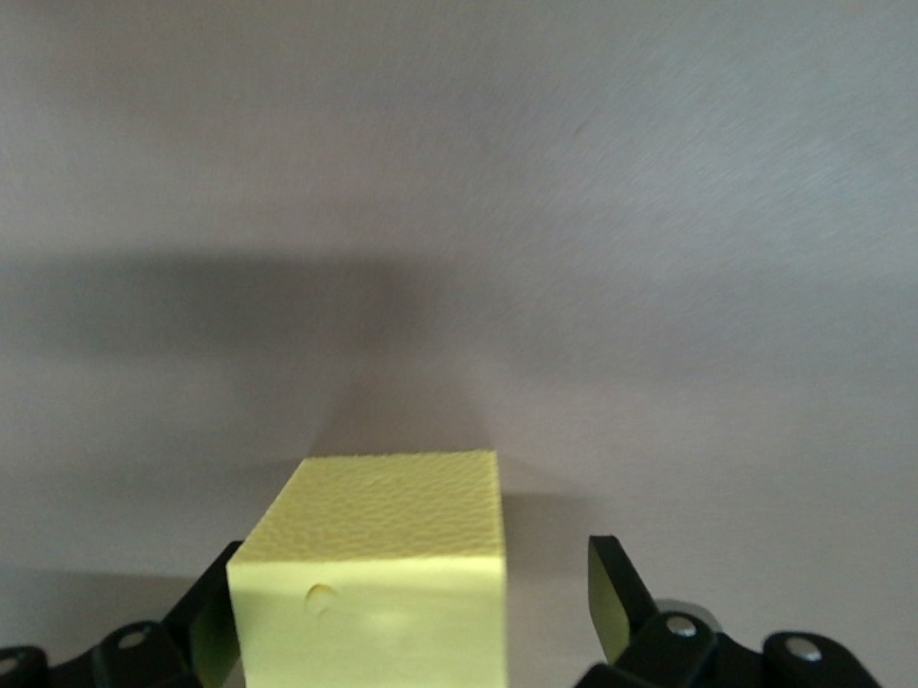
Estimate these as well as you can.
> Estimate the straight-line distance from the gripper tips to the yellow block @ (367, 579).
~5 centimetres.
